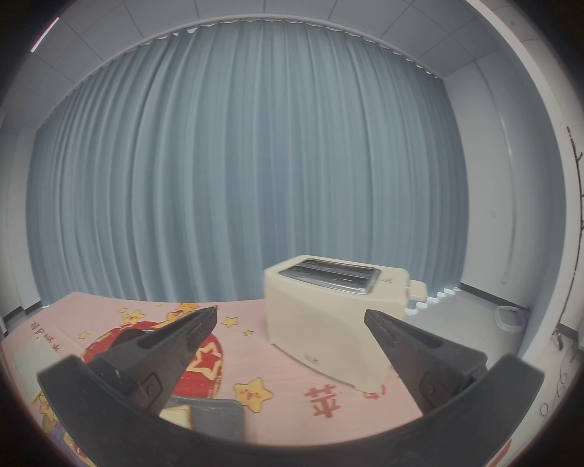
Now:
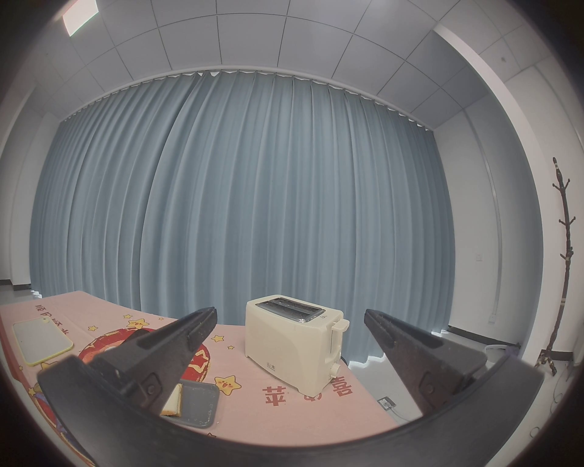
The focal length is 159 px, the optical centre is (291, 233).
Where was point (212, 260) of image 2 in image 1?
[214, 228]
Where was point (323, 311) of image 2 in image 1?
[379, 272]
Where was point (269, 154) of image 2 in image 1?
[266, 101]
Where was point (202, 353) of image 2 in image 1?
[211, 348]
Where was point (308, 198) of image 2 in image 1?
[316, 147]
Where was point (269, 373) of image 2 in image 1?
[309, 367]
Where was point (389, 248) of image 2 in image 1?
[406, 201]
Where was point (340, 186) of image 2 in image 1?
[351, 133]
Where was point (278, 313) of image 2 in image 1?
[315, 282]
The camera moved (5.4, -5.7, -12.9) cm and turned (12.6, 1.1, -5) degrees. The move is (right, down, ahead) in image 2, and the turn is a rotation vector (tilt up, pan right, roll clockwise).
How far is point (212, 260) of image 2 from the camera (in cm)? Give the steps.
In image 1: (214, 228)
Lens distortion: too large to triangulate
Depth ~ 98.5 cm
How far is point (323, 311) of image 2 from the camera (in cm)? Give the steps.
In image 1: (379, 272)
Lens distortion: too large to triangulate
Depth ~ 33.9 cm
